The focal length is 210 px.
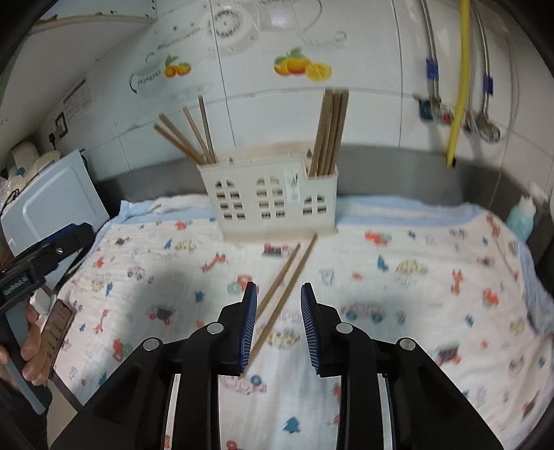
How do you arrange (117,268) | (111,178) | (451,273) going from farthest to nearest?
(111,178) > (117,268) > (451,273)

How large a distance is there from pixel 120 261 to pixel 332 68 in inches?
21.67

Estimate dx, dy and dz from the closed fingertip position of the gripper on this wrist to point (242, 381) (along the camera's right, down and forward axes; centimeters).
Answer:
(-3.8, 12.0, 5.8)

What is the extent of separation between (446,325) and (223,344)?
274 millimetres

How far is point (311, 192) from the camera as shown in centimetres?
29.0

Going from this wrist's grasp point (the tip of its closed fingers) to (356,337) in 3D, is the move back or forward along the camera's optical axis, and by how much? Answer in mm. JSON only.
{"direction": "back", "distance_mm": 58}

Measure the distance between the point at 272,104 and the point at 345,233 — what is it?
267 mm

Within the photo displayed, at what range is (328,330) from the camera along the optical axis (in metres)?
0.080

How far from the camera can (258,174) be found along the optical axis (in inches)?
10.63

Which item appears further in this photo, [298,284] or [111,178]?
[111,178]

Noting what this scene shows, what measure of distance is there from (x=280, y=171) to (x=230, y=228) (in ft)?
0.434

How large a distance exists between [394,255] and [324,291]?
128 mm

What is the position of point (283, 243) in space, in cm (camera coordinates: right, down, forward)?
(1.1, 1.2, 34.2)

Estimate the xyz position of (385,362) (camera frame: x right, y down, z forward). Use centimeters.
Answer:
(4.1, 4.8, 6.2)

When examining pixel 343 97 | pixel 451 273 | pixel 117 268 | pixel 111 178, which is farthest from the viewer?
pixel 111 178

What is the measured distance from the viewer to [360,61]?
25.3 centimetres

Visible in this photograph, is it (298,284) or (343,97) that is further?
(298,284)

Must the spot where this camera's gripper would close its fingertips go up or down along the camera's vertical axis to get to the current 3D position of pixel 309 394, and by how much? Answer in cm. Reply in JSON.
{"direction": "down", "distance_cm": 12.4}

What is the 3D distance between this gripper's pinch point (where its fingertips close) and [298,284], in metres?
0.154

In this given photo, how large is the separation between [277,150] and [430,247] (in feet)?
0.976

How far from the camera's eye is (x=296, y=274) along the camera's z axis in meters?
0.289

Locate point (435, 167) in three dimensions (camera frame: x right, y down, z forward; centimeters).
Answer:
(32.0, -13.7, 32.6)

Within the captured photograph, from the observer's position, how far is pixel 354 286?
0.263 meters

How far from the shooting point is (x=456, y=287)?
221mm

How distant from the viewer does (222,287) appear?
0.289 meters

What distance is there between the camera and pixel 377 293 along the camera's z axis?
25.0 centimetres

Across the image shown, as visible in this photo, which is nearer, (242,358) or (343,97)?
(242,358)
